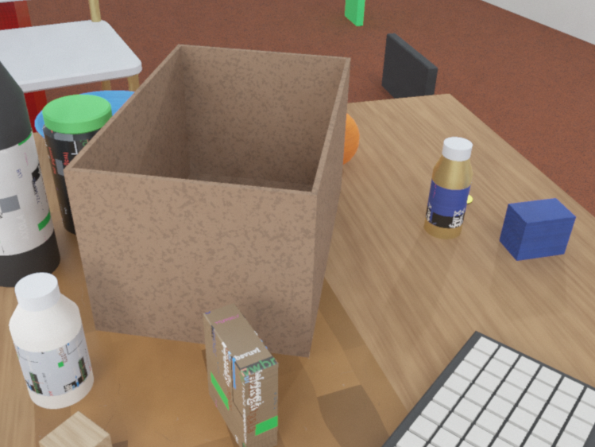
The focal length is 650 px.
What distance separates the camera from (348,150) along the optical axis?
2.751 feet

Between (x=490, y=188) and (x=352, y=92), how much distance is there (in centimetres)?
194.5

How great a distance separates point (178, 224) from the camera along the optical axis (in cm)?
52.4

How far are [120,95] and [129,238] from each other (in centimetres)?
47.2

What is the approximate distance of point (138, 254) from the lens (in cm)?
54.8

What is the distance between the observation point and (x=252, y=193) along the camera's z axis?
0.497m

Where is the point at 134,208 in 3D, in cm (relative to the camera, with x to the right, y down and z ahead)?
(-13.0, -1.2, 52.1)

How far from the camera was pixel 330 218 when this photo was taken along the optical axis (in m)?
0.686

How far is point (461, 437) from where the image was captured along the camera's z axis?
0.501 meters

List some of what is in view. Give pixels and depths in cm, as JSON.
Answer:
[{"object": "box", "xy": [241, 378], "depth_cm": 45.0}, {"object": "block", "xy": [536, 229], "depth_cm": 69.4}, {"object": "bottle", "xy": [450, 190], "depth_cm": 70.9}]

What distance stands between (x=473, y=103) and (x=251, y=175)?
2.036 m

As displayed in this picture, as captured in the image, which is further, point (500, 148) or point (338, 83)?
point (500, 148)

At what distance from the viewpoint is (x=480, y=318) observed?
2.084 ft

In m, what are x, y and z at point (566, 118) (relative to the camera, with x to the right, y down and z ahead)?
(1.055, -0.414, 2.568)

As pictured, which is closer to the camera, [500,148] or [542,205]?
[542,205]

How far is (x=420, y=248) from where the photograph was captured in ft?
2.391

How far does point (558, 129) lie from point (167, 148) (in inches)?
82.54

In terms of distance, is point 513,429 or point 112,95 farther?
point 112,95
